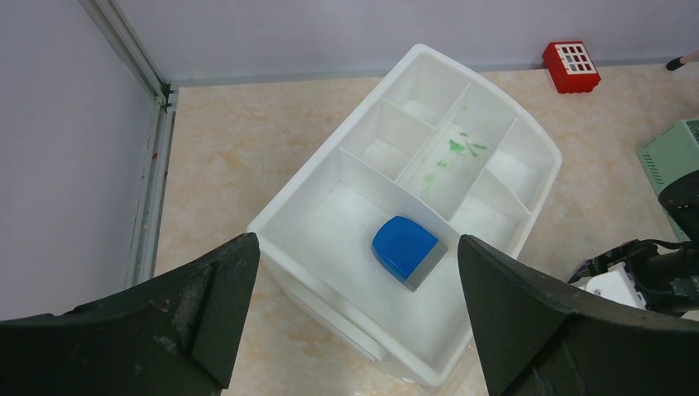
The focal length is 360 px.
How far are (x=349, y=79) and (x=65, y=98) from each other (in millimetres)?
419

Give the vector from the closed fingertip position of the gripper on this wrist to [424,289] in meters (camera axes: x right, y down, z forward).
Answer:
(0.055, 0.054, 0.138)

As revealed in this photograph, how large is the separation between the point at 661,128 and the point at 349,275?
2.214 ft

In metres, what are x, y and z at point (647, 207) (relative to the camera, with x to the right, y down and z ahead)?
(0.465, 0.015, 0.560)

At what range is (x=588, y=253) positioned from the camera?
1.719 ft

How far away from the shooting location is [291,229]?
0.29 metres

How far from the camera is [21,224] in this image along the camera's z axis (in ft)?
1.19

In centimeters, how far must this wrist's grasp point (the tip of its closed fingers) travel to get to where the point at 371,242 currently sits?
15.5

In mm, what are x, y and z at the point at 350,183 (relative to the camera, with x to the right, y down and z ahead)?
(-4, -13, 315)

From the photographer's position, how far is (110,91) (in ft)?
1.74

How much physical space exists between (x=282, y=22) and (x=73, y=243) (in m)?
0.43

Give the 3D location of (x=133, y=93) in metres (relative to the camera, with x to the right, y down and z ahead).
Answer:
(-0.375, -0.177, 0.597)

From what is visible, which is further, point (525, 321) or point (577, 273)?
point (577, 273)

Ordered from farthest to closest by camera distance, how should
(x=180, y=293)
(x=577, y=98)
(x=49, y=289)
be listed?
(x=577, y=98)
(x=49, y=289)
(x=180, y=293)

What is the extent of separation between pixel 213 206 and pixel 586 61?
69.8 cm

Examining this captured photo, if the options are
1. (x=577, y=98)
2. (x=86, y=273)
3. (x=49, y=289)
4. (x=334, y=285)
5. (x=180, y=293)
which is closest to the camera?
(x=180, y=293)

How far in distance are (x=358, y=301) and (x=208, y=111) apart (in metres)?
0.47

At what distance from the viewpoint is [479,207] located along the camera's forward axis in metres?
0.32

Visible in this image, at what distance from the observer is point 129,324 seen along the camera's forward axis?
0.07 m

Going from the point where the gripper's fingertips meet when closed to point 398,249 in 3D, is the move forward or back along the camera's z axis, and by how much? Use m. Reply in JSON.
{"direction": "forward", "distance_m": 0.132}

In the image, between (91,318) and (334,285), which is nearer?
(91,318)

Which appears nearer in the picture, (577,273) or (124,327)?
(124,327)

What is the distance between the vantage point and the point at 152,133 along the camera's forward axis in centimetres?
63.6

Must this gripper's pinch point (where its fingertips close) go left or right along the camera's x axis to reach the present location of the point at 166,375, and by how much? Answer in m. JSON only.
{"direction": "left", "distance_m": 0.043}

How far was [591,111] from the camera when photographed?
25.15 inches

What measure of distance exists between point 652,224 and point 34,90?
2.783 ft

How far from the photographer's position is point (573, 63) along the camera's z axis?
642mm
